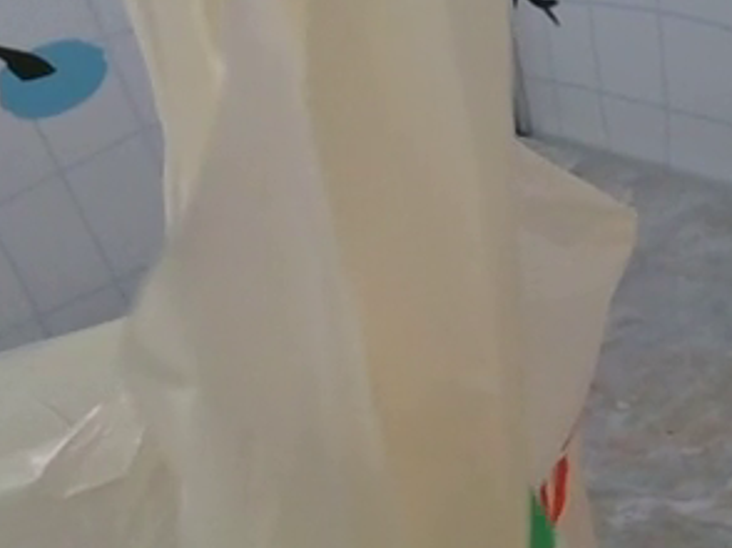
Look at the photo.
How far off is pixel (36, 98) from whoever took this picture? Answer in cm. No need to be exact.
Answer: Roughly 73 centimeters.
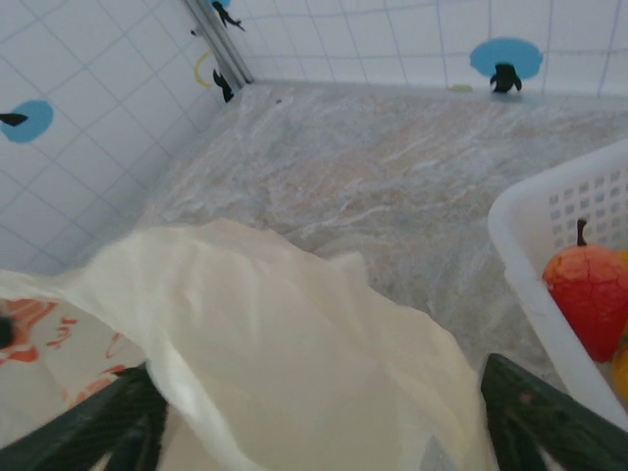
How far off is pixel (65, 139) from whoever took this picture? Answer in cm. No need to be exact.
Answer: Roughly 67 centimeters.
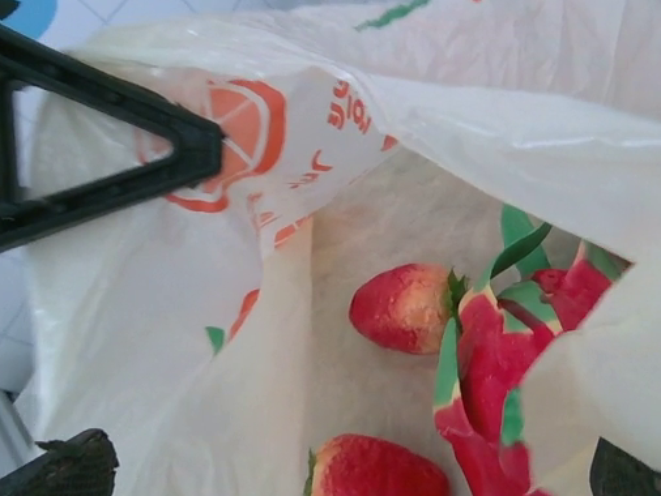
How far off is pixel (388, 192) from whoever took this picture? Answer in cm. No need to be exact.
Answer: Roughly 38 centimeters.
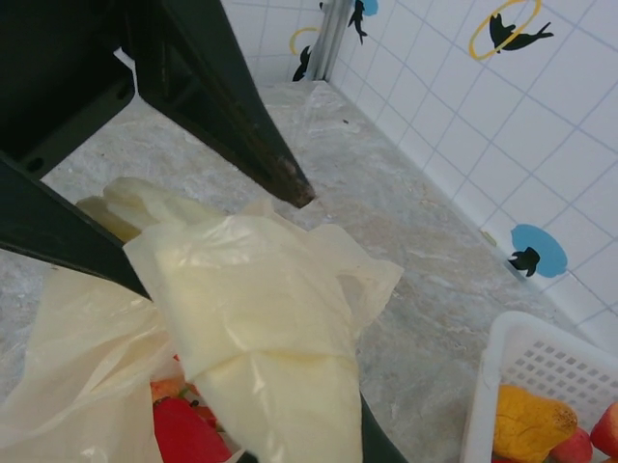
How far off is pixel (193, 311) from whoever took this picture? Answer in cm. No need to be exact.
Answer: Roughly 7 centimeters.
